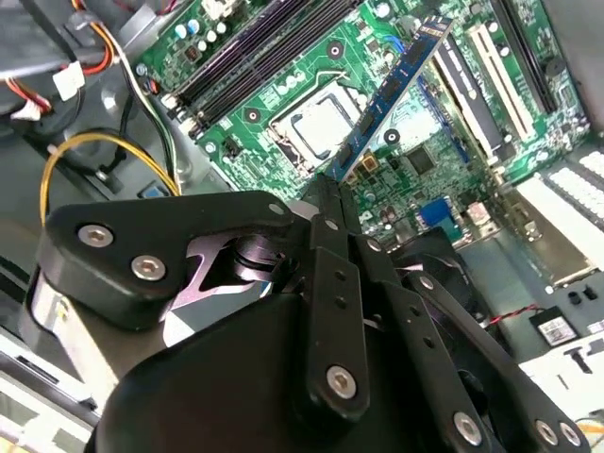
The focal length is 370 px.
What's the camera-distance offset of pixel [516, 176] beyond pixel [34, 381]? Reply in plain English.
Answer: That's about 3.2in.
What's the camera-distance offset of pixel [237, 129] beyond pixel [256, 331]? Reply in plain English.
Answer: That's about 8.3in.
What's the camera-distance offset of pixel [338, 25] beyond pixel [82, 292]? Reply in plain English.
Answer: That's about 7.0in.
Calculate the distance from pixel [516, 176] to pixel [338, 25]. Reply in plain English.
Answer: Just about 7.0in.
